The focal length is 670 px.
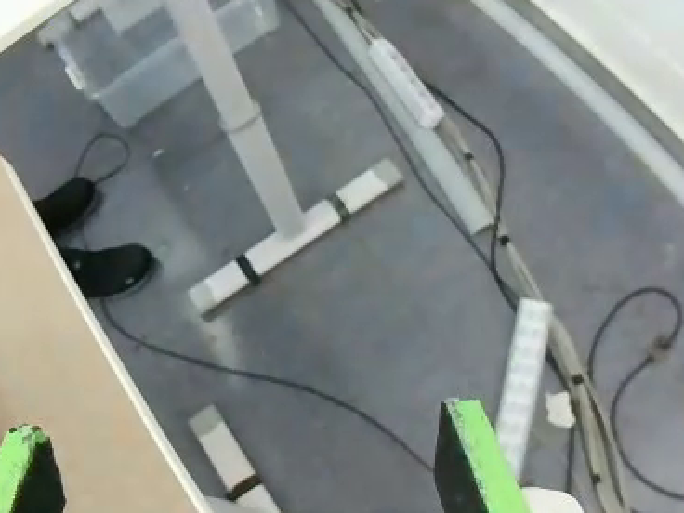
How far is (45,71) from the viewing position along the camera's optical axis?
1744 mm

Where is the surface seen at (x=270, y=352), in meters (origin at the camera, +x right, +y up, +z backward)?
(-0.140, -0.189, -1.323)

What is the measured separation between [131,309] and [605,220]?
1014mm

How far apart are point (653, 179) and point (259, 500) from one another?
1.032 m

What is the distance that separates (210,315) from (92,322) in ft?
3.230

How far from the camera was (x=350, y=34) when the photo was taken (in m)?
1.607

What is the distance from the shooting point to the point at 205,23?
31.24 inches

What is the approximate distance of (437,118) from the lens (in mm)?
1443

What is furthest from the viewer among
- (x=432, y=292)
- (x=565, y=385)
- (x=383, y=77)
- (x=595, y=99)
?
(x=383, y=77)

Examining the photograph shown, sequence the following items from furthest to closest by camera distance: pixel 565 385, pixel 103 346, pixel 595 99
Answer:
pixel 595 99 > pixel 565 385 > pixel 103 346

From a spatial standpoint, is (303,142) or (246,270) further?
(303,142)

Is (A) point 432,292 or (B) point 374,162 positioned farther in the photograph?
(B) point 374,162

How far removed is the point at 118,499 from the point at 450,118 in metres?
1.262

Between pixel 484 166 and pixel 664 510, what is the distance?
77.8 centimetres

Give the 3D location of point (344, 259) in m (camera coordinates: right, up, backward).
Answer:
(0.006, -0.005, -1.379)

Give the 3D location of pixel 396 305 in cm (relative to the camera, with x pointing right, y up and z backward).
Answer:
(10.8, -9.5, -132.3)

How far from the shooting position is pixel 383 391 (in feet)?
4.130

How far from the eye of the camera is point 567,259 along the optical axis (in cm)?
130.1

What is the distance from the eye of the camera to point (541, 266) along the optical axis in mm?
1305

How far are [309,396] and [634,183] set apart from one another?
80.6 centimetres

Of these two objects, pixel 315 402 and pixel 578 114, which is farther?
pixel 578 114

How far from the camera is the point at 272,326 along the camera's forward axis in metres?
1.345

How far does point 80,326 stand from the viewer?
0.395 meters
